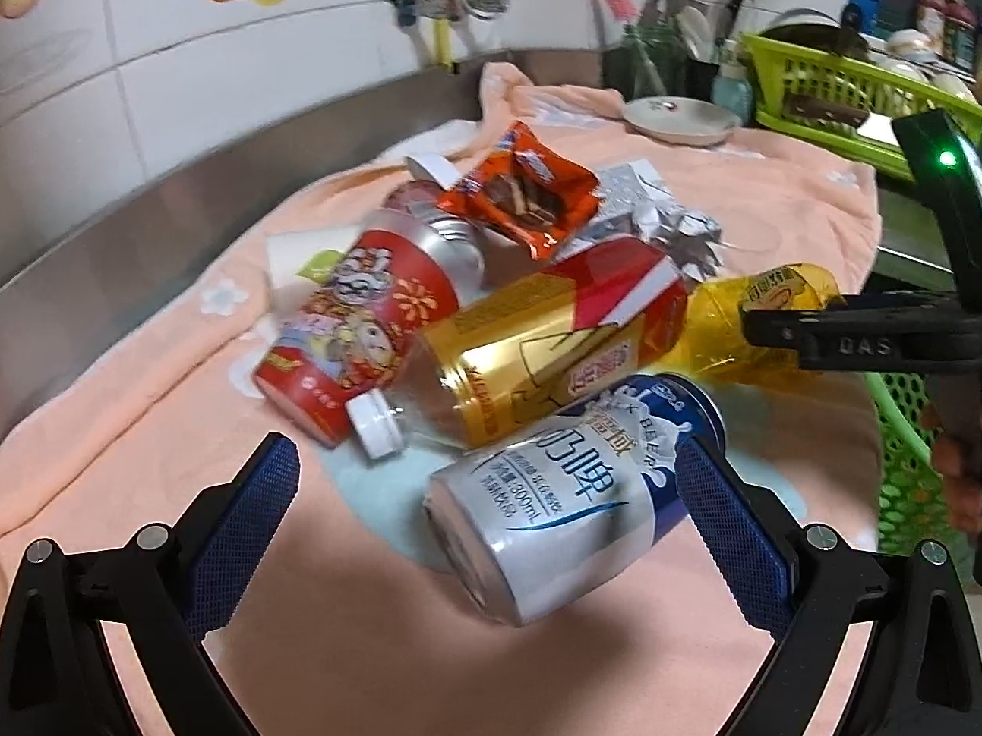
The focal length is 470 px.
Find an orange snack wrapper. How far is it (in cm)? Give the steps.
Position in the image: (522, 196)
Opposite edges: (497, 232), (555, 152)
Size in the image = sqrt((555 - 497)^2 + (232 - 152)^2) = 99 px
Physical size ≈ 5.9 cm
Depth = focal length * physical size / size in the image = 470 * 5.9 / 99 = 28.0 cm
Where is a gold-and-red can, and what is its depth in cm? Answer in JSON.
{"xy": [560, 340], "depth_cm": 20.7}
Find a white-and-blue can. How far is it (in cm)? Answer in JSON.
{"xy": [567, 499], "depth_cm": 13.4}
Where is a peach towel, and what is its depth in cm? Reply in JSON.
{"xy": [408, 689], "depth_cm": 13.2}
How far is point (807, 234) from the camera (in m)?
0.371
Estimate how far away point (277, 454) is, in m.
0.098
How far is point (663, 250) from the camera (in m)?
0.251
